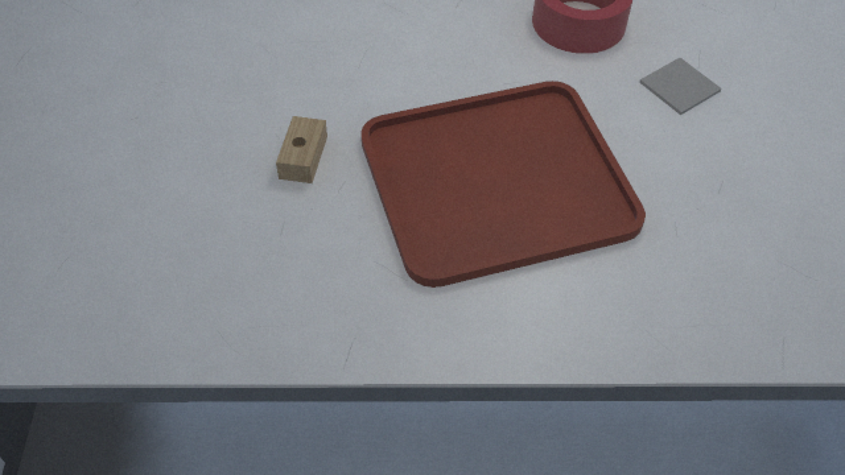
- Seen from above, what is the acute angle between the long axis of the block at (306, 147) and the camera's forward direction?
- about 9 deg
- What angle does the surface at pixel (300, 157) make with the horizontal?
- about 1 deg
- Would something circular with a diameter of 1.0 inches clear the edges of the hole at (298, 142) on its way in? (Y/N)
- N
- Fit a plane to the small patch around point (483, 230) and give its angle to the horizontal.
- about 0 deg
